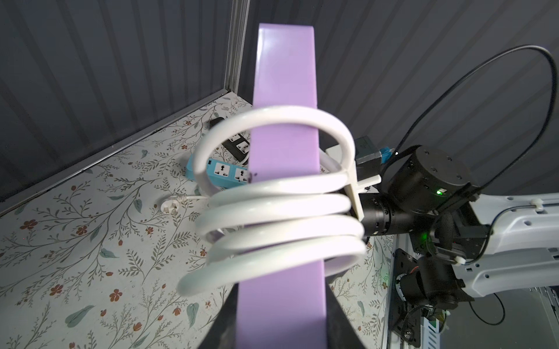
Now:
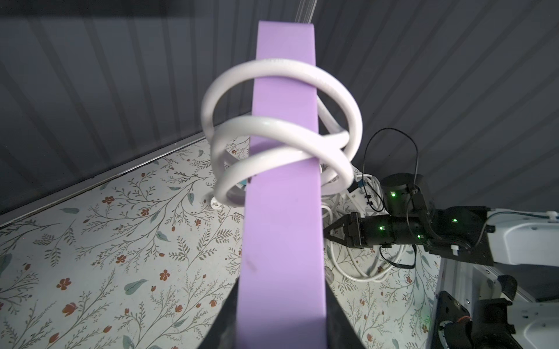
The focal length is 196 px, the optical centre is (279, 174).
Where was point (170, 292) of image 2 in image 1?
[125, 312]
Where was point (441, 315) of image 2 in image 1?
[397, 270]
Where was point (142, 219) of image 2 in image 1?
[79, 239]
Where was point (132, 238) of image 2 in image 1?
[68, 263]
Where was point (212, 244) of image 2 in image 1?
[170, 250]
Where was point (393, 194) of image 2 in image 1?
moved
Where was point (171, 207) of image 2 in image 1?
[115, 219]
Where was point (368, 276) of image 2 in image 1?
hidden
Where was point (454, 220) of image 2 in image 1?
moved
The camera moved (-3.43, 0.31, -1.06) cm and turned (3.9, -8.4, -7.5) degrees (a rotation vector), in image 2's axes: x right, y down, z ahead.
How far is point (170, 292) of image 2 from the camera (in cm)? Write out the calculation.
Match in image 1: (125, 312)
Lens distortion: small, but non-square pixels can throw off triangulation
Estimated depth ≈ 34.4 cm
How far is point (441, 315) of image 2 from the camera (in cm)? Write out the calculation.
Match in image 1: (397, 270)
Lens distortion: small, but non-square pixels can throw off triangulation
Estimated depth ≈ 44.9 cm
